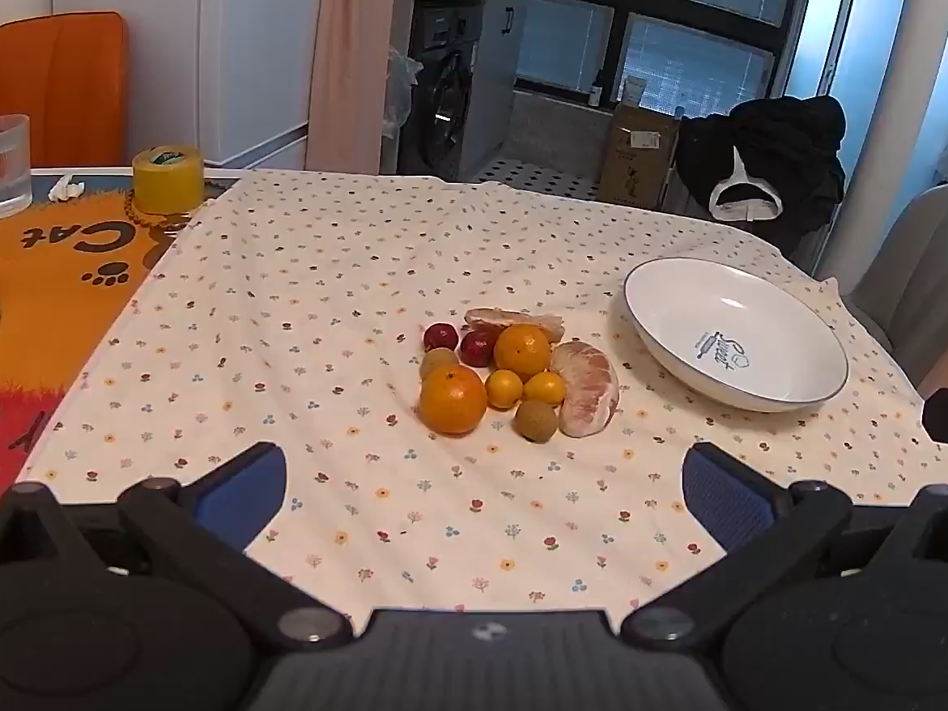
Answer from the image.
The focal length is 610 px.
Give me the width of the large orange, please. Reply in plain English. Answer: Something like 4.2 cm.
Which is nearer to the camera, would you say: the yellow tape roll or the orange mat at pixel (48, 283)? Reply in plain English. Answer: The orange mat is the nearer one.
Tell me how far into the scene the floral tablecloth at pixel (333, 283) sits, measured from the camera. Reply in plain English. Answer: Depth: 49.0 cm.
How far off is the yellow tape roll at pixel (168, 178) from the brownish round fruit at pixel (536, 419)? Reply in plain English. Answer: Around 44.1 cm, point to point.
